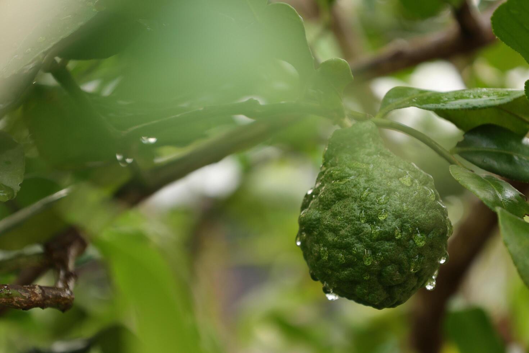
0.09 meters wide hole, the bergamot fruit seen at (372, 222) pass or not Yes.
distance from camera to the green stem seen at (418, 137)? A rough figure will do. Approx. 0.27 meters.
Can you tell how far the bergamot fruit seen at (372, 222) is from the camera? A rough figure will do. Approx. 0.25 meters.
